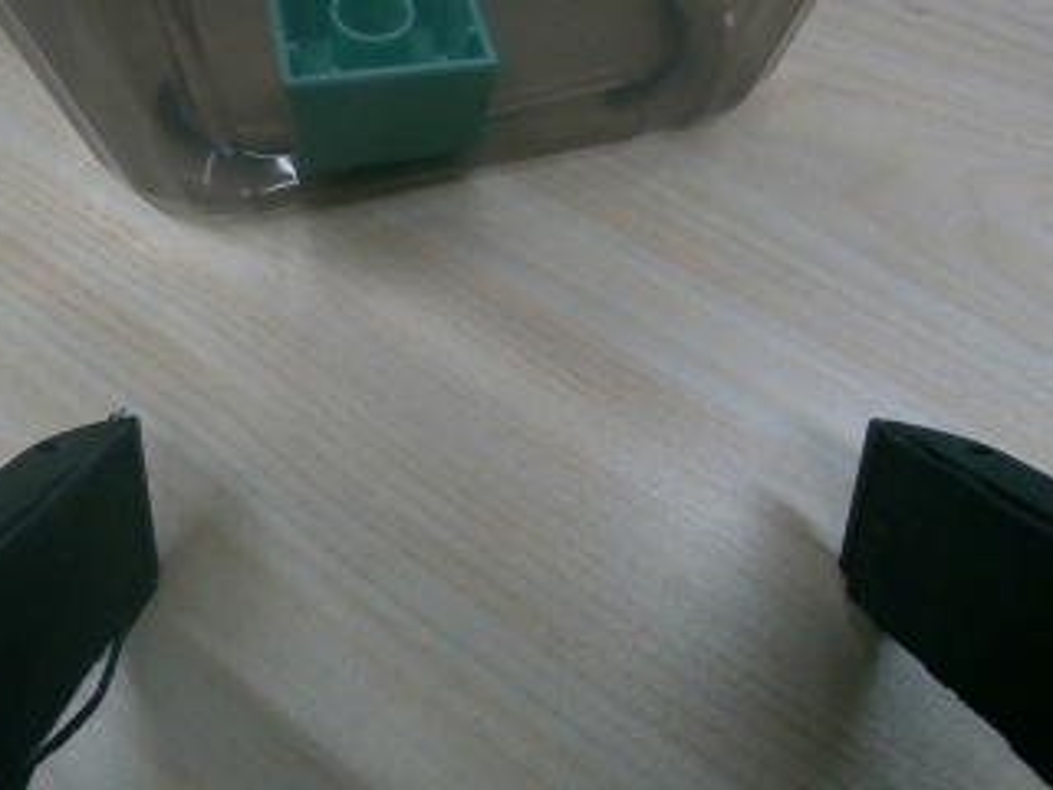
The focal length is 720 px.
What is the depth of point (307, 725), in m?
0.088
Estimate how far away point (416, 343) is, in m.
0.113
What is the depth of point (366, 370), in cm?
11.1
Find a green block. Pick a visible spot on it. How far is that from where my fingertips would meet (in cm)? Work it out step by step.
Where the fingertips would meet: at (489, 436), depth ≈ 11.2 cm
Green block: at (383, 77), depth ≈ 10.3 cm
Ahead = object depth − fingertip depth = 10.3 − 11.2 = -0.9 cm
Right of the fingertips ≈ -1.6 cm
Down from the fingertips ≈ -5.2 cm
Distance = √(ahead² + right² + down²) = √((-0.9)² + (-1.6)² + (-5.2)²) = 5.5 cm
